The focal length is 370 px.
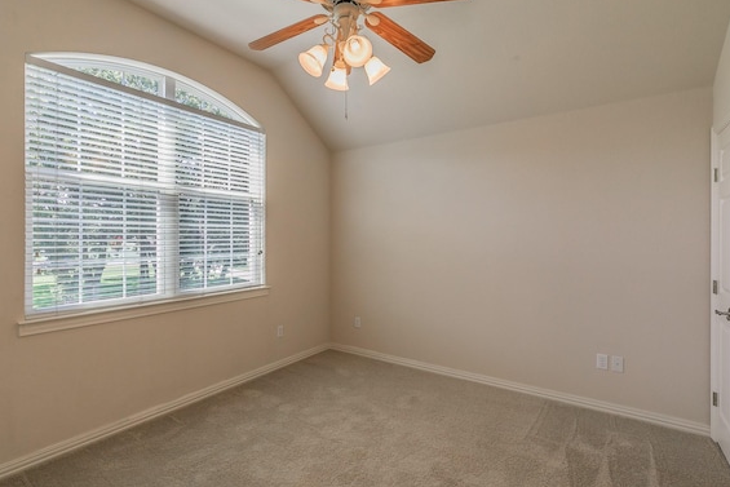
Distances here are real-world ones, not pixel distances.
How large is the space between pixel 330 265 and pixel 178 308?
1.90 m

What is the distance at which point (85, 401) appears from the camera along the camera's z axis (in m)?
2.30

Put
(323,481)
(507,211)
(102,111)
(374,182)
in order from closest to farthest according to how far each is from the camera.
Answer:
(323,481) → (102,111) → (507,211) → (374,182)

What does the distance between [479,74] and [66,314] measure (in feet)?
10.9

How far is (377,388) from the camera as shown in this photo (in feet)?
10.7

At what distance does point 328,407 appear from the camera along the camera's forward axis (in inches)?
113

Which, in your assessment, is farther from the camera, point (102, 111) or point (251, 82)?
point (251, 82)

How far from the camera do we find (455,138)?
358 centimetres

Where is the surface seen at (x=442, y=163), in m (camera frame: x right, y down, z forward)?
(0.75, -0.77, 3.66)

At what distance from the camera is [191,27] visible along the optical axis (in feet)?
9.25

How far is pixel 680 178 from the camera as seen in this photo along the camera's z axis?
2.68m

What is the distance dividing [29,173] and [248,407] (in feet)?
6.90

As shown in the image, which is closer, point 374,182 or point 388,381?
point 388,381

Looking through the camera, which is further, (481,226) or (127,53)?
(481,226)

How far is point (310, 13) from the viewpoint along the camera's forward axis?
2608mm

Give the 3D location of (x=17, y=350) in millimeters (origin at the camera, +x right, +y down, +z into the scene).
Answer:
(-1962, 605, 2025)

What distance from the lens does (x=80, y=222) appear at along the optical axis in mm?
2309

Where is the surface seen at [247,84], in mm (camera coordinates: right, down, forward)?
(-1058, -1423, 3329)

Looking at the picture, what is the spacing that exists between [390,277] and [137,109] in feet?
8.80

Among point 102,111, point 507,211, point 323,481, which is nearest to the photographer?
point 323,481

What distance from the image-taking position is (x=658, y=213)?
2.75 metres

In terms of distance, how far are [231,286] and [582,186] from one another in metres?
3.03

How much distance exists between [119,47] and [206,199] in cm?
118
